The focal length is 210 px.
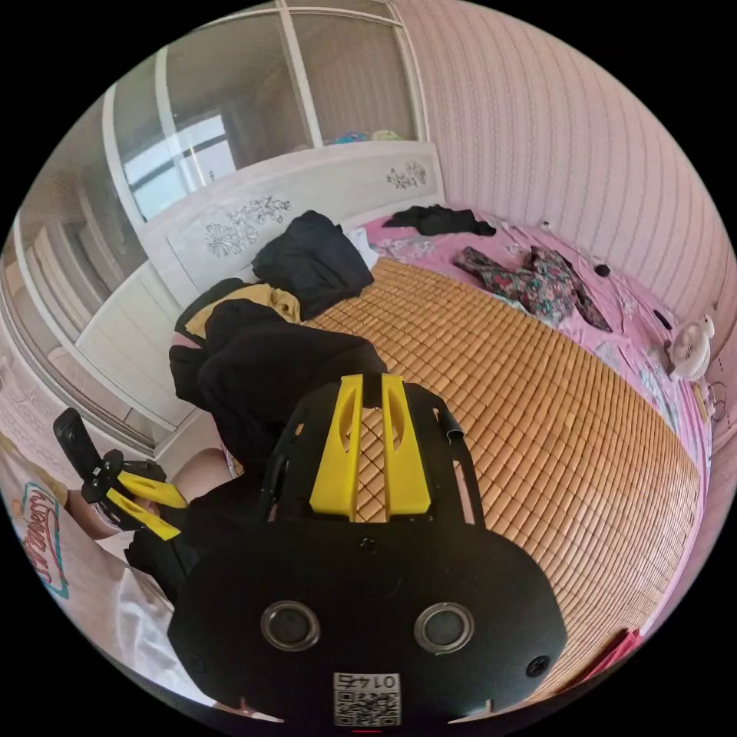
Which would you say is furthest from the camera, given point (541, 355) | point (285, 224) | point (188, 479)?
point (285, 224)

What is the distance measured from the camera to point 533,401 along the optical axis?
13.89 inches

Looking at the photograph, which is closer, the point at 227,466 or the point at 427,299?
the point at 227,466

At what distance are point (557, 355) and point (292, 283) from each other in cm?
74.6

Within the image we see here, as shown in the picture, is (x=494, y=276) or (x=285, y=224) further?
(x=285, y=224)

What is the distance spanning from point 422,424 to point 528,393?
412mm

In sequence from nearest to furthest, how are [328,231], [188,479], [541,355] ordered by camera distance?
[188,479]
[541,355]
[328,231]

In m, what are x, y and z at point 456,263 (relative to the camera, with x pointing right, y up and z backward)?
(0.306, 0.392, -0.662)

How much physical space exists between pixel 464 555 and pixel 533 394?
445 millimetres

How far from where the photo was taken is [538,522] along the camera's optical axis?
0.231 m

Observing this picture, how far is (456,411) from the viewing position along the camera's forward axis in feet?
1.227

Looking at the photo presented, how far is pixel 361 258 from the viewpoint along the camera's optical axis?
612 millimetres

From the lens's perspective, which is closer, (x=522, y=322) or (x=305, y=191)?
(x=522, y=322)

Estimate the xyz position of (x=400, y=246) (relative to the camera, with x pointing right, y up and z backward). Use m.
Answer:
(0.134, 0.559, -0.829)

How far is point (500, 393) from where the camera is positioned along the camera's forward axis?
378 mm

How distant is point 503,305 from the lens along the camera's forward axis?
0.523 m

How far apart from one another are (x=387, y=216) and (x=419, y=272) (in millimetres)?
655

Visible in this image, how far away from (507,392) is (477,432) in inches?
4.39

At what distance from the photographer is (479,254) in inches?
26.00

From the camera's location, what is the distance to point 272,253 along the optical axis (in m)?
0.569

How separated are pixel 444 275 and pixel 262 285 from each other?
589 millimetres

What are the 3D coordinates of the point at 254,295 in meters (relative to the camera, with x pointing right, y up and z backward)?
(-0.345, 0.237, -0.564)

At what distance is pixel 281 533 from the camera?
0.146ft
